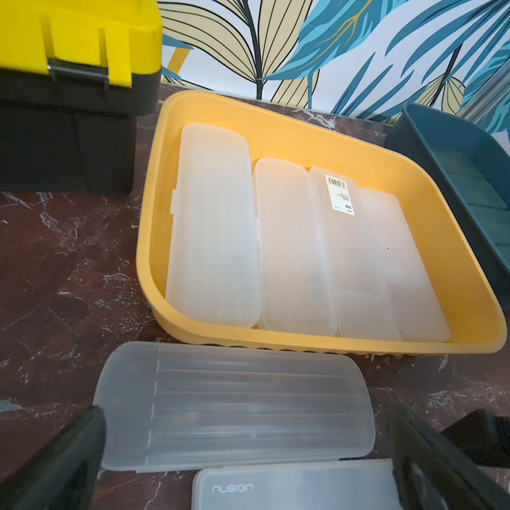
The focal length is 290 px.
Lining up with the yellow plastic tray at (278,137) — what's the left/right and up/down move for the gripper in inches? The horizontal and vertical correction to target the yellow plastic tray at (278,137) is 2 inches to the right and 2 inches up.
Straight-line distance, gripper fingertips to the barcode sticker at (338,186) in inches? Distance from the fingertips to the barcode sticker at (338,186): 13 inches.
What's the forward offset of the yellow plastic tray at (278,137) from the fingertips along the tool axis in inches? The approach-axis offset between the TCP and the yellow plastic tray at (278,137) is 12 inches.
